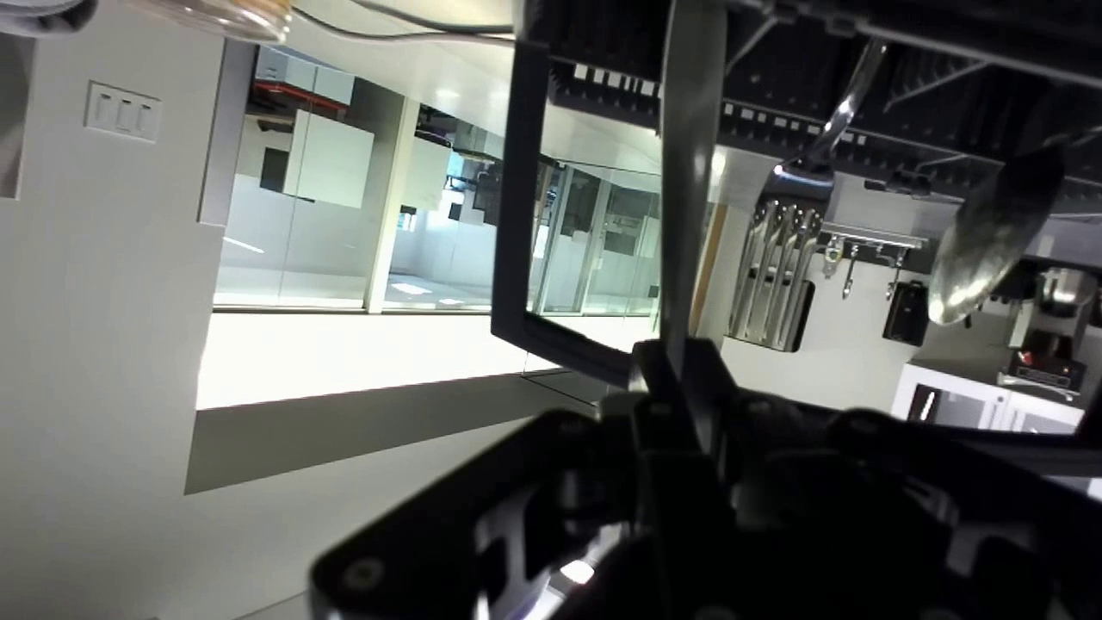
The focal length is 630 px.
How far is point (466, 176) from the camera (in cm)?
596.5
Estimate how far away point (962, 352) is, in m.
2.78
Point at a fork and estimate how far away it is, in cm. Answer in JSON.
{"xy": [804, 182], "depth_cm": 21.5}
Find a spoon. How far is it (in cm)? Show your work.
Pixel: (989, 236)
Edge pixels: (960, 207), (1024, 252)
Apparent span = √((1024 − 960)² + (252 − 207)²) = 78 px
True span ≈ 2.4 cm
Distance from the camera = focal length × true span ÷ apparent span = 630 × 2.4 ÷ 78 = 19.4 cm
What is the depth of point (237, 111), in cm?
190.5
